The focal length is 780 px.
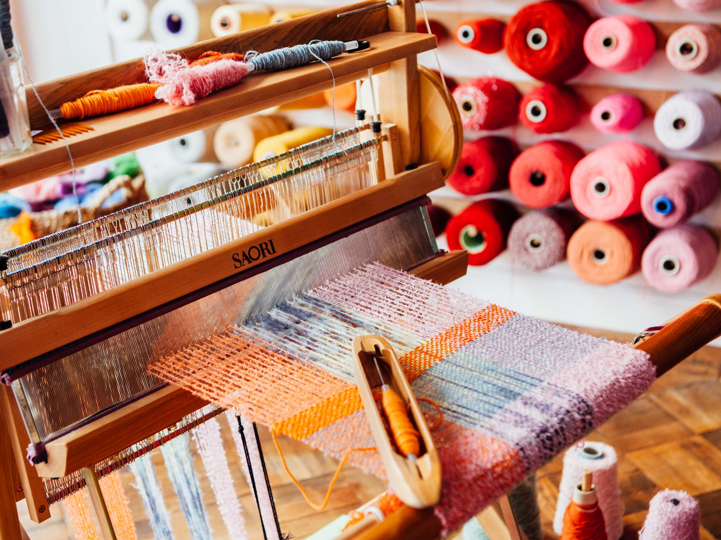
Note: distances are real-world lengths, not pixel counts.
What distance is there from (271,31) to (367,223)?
370 mm

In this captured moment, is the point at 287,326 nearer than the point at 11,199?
Yes

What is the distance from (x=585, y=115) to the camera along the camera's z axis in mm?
2702

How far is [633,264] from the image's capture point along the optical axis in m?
2.64

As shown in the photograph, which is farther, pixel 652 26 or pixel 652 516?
pixel 652 26

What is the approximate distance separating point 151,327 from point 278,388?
23 cm

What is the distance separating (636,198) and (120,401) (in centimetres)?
191

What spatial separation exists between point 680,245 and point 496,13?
38.9 inches

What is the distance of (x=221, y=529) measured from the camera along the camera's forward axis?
212 centimetres

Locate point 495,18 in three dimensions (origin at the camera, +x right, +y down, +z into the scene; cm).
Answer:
(46, -86, 269)

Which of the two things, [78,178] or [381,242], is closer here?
[381,242]

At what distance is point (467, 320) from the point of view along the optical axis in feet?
4.05

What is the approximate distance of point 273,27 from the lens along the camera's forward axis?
1331 mm

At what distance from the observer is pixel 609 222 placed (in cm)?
263

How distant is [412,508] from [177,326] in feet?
1.70

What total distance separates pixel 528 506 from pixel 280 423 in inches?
40.2

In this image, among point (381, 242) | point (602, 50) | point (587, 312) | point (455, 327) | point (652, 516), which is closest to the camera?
point (455, 327)

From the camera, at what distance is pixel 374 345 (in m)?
1.06

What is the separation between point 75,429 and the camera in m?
1.07

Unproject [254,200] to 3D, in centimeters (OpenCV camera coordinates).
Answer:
(-18, -12, 133)

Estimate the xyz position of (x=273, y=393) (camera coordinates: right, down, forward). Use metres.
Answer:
(-0.12, 0.17, 1.09)

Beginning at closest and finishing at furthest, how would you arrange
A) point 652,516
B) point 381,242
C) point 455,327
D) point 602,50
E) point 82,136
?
point 82,136 < point 455,327 < point 381,242 < point 652,516 < point 602,50

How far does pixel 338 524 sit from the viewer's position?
193 centimetres
